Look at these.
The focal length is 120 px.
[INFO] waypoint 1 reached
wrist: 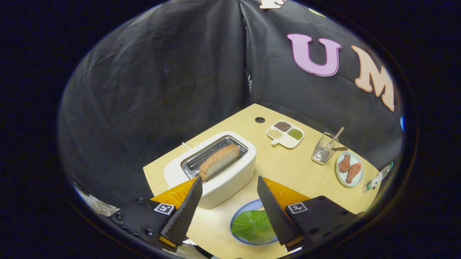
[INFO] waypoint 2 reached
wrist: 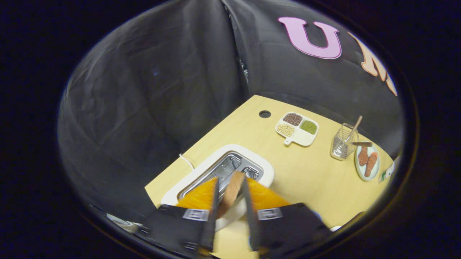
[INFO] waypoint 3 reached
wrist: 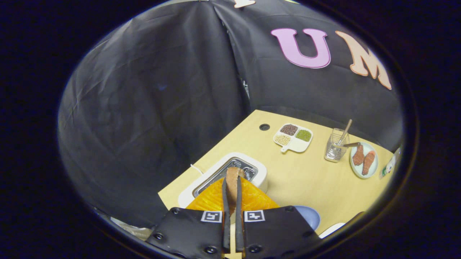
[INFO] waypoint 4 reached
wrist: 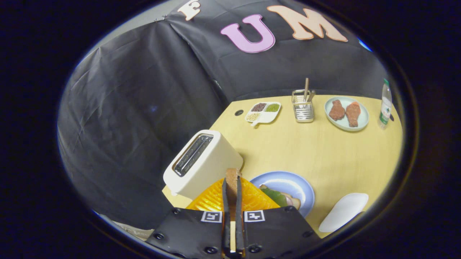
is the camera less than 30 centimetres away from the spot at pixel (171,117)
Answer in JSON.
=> {"value": false}
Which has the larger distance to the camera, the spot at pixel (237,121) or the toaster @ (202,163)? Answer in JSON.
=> {"value": "spot at pixel (237,121)"}
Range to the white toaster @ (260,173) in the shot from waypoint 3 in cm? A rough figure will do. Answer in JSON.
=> {"value_cm": 24}
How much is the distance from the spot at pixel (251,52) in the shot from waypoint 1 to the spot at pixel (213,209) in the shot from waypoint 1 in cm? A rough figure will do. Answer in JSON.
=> {"value_cm": 106}
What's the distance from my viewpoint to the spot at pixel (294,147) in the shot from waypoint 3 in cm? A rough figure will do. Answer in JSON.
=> {"value_cm": 44}
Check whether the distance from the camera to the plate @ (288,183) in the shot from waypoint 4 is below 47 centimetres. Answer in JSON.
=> {"value": true}
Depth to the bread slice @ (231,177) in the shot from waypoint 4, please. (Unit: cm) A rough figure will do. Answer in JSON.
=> {"value_cm": 13}
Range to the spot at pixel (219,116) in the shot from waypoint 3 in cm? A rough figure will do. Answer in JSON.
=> {"value_cm": 83}
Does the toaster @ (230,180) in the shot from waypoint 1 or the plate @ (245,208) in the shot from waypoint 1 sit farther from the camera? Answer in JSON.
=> {"value": "plate"}
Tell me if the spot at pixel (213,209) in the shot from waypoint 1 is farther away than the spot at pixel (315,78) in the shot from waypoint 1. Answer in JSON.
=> {"value": false}
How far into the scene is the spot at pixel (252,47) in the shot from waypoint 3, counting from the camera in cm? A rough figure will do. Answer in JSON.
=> {"value_cm": 58}
